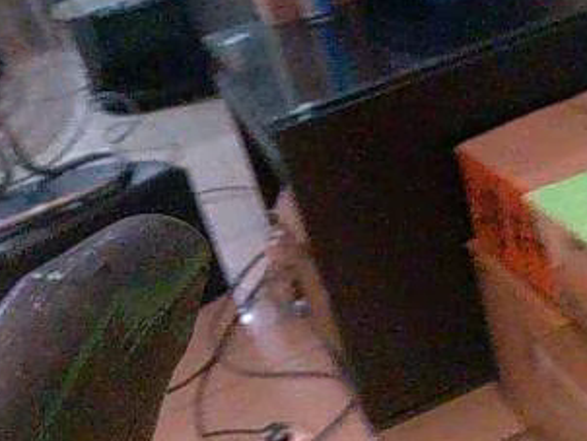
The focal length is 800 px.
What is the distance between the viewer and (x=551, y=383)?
0.935 m

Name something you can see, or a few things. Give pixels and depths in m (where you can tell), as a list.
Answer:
- dark cabinet [432, 135]: 0.953 m
- brown box [578, 272]

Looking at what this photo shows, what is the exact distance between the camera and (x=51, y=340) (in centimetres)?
7.3

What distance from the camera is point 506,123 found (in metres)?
0.973

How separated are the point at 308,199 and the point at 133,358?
0.871m

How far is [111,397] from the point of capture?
78mm

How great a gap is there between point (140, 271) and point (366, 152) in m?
0.866

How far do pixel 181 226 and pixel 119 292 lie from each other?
0.020 metres

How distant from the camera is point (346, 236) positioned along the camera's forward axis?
987 millimetres

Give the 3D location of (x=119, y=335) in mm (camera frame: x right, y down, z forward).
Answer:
(-17, 11, 79)

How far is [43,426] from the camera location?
67 mm

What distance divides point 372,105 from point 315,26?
308 millimetres

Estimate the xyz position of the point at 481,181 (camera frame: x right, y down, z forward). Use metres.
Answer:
(0.225, -0.045, 0.927)

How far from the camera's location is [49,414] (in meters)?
0.068

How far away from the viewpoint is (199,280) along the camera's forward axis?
102mm
